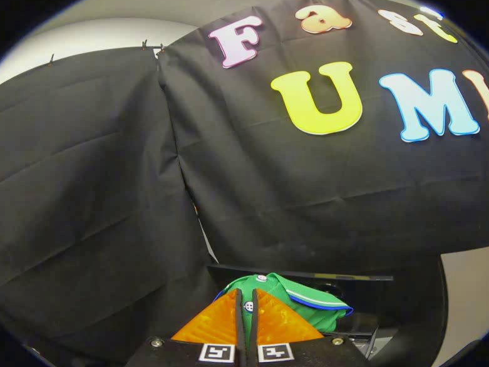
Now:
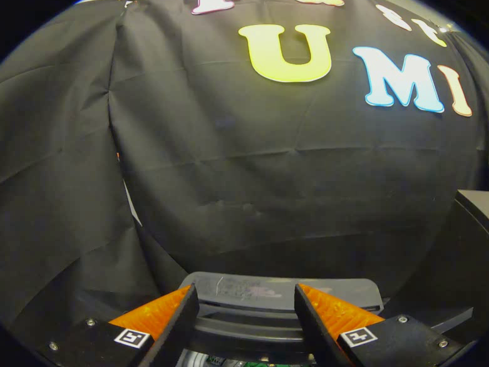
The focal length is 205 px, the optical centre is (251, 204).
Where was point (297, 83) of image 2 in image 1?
[336, 133]
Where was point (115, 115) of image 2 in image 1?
[188, 177]
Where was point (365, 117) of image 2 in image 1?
[403, 155]
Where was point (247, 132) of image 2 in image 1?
[299, 186]
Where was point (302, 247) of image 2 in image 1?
hidden
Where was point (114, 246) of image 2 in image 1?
[195, 278]
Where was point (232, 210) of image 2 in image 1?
[292, 250]
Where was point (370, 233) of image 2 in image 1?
[417, 265]
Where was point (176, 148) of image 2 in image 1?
[242, 203]
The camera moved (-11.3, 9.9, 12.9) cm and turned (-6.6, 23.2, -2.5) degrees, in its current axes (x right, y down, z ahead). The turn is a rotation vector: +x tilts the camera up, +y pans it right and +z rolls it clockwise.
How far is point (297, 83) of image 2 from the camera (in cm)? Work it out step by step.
Same point in image 1: (336, 133)
Lens distortion: too large to triangulate
Depth by eye ~ 56.1 cm
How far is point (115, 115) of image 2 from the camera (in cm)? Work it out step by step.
Same point in image 1: (188, 177)
Lens distortion: too large to triangulate
Depth by eye ~ 48.9 cm
